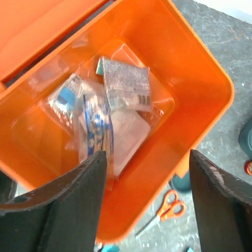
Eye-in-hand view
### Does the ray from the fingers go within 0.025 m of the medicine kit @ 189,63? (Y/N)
N.

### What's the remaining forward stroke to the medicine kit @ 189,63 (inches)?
Approximately 6.0 in.

